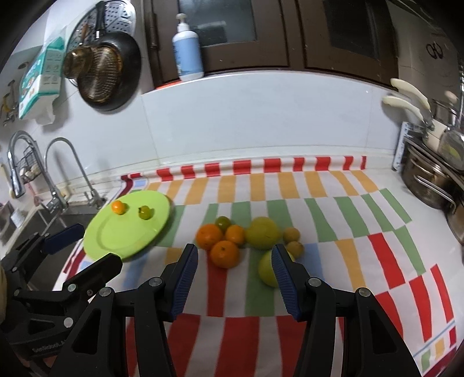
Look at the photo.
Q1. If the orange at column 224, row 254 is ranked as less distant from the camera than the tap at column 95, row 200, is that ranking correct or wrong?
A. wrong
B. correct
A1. B.

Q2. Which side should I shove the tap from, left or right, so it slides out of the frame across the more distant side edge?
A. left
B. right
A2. A.

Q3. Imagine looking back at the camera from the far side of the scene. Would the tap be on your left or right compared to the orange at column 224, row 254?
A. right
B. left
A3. A.

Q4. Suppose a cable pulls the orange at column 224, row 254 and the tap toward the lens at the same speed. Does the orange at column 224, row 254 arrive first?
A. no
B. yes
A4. B.

